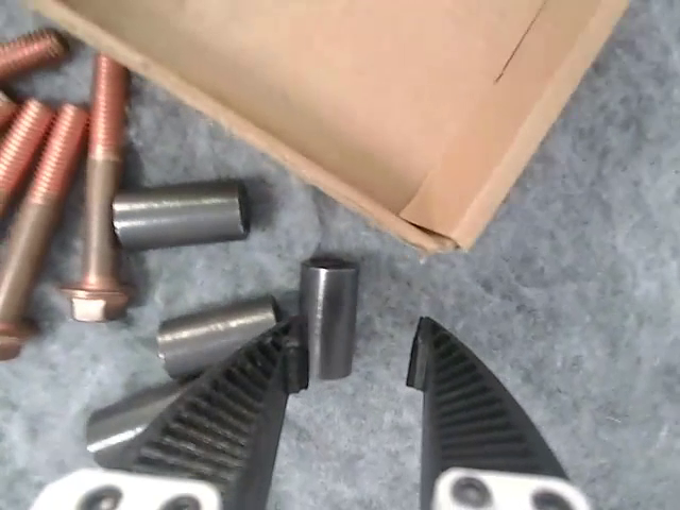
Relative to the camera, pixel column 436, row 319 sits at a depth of 158 mm.
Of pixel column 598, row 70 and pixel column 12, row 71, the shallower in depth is pixel column 12, row 71.
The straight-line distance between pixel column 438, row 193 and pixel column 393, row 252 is 29 mm.
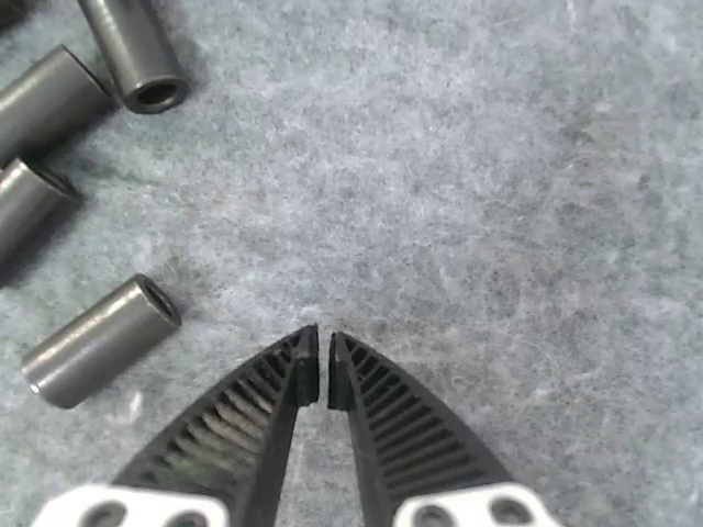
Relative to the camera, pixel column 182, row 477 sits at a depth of 80 mm.
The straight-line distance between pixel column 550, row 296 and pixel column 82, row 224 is 133 mm.
